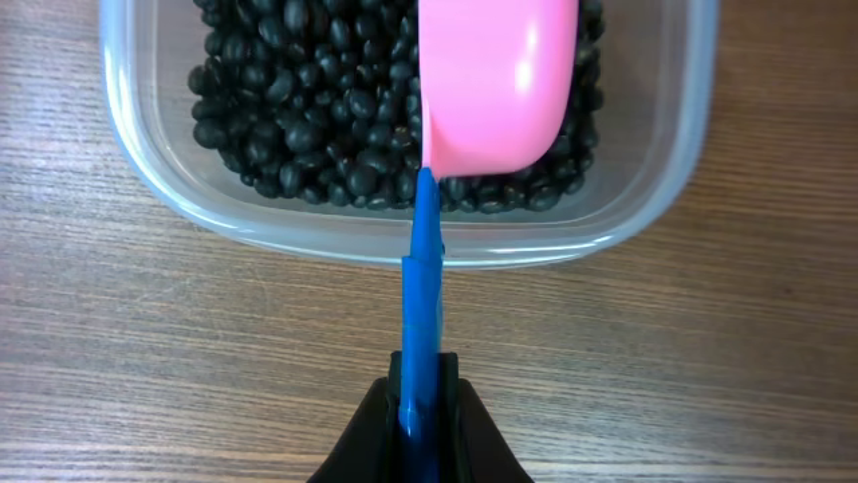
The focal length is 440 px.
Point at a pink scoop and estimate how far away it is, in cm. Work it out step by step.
Pixel: (496, 42)
Endpoints: (421, 89), (569, 89)
Apparent span = 569 - 421 = 148 px
True span ~ 3.8 cm
Depth = focal length * true span / apparent span = 440 * 3.8 / 148 = 11.3 cm
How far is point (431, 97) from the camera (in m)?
0.109
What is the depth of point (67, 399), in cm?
18.3
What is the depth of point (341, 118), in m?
0.149
